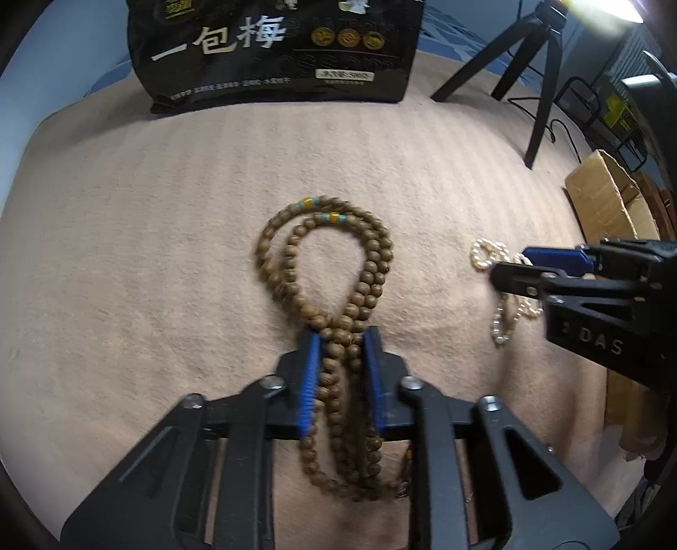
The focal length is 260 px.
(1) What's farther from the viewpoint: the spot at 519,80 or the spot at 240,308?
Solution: The spot at 519,80.
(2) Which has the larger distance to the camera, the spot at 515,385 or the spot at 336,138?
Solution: The spot at 336,138.
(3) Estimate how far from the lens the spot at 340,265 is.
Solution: 13.2 cm.
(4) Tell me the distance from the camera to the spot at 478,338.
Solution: 12.5 cm.
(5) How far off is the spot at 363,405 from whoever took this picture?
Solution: 10.7 cm.
